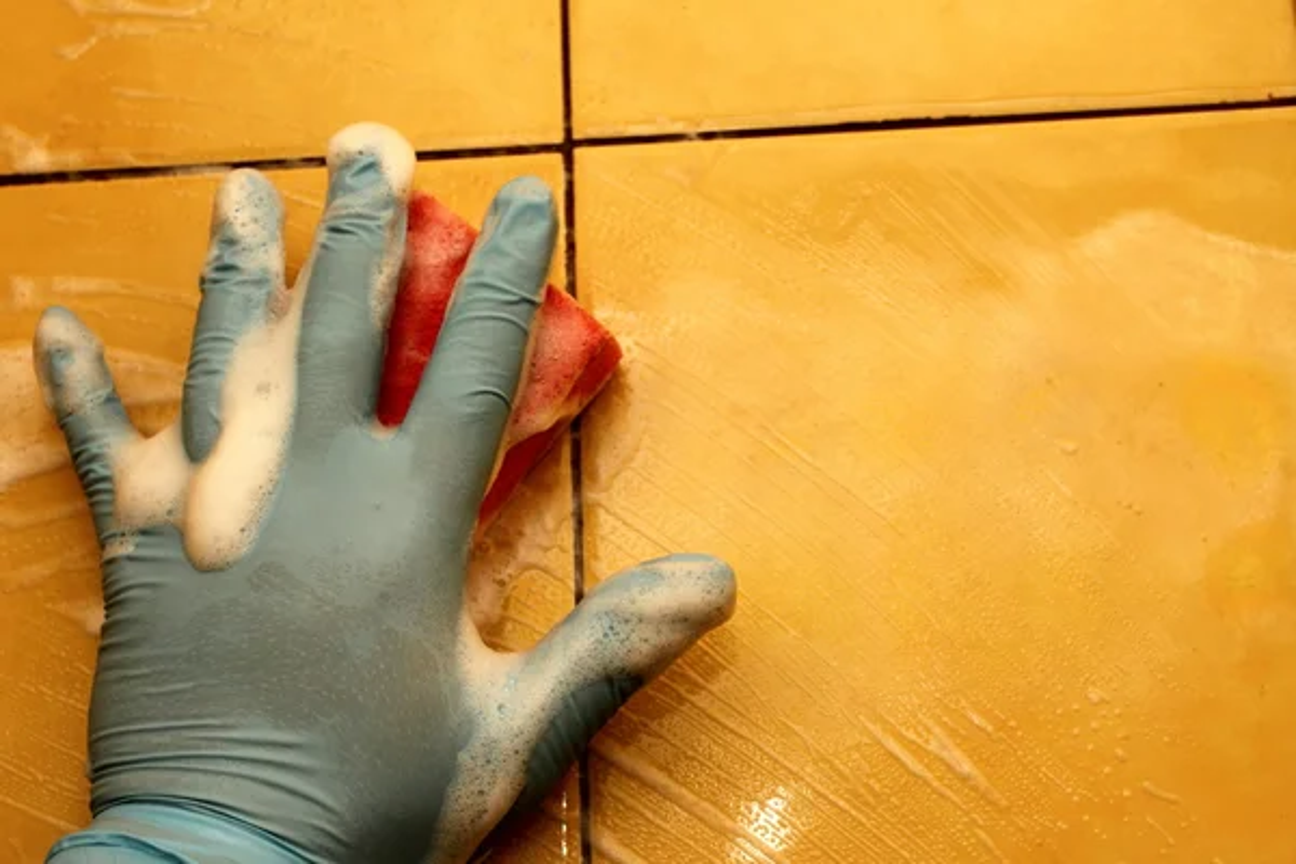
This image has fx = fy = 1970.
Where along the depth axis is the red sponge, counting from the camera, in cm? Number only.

49.4

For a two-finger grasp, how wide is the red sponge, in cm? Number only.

6.6

